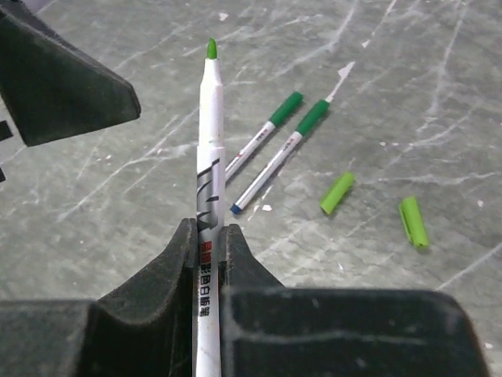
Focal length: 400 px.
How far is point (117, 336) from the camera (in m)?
0.04
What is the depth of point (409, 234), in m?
0.33
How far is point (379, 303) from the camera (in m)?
0.03
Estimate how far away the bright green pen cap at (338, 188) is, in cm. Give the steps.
Physical size ≈ 4.2 cm
Endpoints: (323, 210), (351, 172)
Apparent size = √((351 − 323)² + (210 − 172)²) = 47 px
Distance from the camera = focal length × physical size ÷ apparent size = 400 × 4.2 ÷ 47 = 35.7 cm
